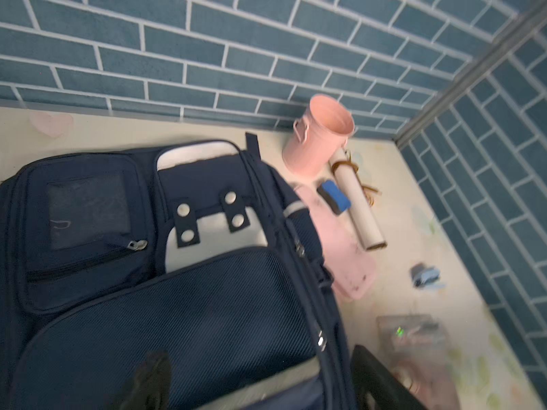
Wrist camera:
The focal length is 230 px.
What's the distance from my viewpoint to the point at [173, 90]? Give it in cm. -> 42.8cm
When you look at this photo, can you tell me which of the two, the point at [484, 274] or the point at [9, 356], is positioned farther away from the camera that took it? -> The point at [484, 274]
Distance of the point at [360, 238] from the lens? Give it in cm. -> 45.6cm
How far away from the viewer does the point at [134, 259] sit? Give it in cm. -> 25.1cm
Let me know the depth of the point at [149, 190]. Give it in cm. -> 30.9cm
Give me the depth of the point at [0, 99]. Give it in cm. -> 34.7cm
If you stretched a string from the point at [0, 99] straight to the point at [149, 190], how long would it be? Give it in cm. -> 29.4cm
